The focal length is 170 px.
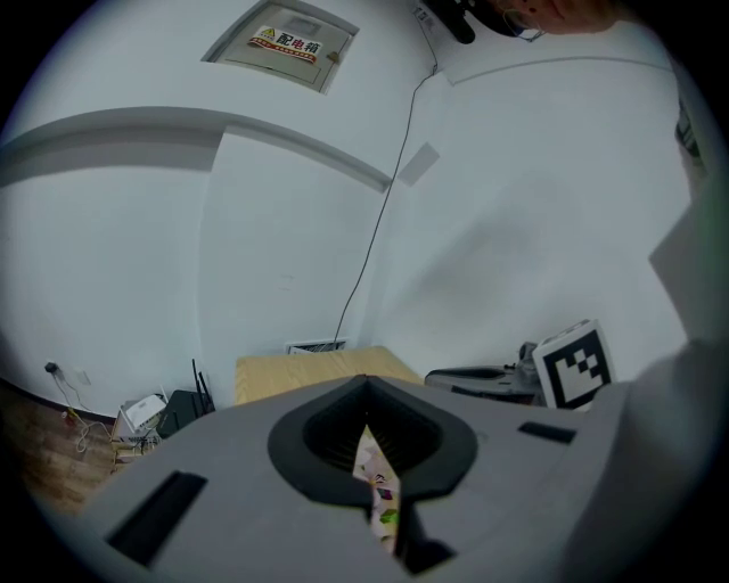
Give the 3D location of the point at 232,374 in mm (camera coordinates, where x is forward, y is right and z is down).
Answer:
(586, -564, 355)

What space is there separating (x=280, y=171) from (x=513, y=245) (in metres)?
0.79

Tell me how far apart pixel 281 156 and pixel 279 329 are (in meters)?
0.65

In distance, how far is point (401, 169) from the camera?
650mm

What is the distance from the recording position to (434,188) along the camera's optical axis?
2.089 ft

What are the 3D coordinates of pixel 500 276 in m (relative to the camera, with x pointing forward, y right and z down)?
(0.453, 0.422, -0.047)

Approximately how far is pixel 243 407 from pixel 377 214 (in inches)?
32.02

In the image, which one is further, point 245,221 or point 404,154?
point 404,154

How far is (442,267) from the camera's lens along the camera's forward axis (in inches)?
24.19

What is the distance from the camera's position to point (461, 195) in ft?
1.79

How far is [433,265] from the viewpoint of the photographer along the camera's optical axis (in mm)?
647

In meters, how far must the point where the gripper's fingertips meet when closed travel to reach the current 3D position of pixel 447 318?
0.57

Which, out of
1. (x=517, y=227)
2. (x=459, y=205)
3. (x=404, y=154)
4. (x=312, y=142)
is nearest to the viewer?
(x=517, y=227)

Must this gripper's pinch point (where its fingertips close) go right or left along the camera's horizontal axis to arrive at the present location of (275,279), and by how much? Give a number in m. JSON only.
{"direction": "left", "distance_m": 0.341}

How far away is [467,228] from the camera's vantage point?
0.54 meters

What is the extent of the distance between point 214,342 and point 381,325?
0.74 meters

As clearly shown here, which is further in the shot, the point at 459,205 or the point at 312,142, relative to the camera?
the point at 459,205

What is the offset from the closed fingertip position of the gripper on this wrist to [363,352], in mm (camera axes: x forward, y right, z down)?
(626, -13, 219)

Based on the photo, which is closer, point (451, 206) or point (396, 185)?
point (451, 206)

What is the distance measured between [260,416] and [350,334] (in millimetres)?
859

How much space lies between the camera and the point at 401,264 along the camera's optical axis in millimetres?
774

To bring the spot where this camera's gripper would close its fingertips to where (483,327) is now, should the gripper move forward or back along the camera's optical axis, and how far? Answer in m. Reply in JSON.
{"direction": "forward", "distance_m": 0.378}

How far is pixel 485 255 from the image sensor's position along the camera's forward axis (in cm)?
49.1

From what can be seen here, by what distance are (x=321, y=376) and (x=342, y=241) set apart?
0.52 metres

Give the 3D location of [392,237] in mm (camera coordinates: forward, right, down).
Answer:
(777, 128, -252)

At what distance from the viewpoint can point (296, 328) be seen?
706 millimetres

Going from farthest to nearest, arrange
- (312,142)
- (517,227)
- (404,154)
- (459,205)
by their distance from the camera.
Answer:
(404,154) → (459,205) → (312,142) → (517,227)
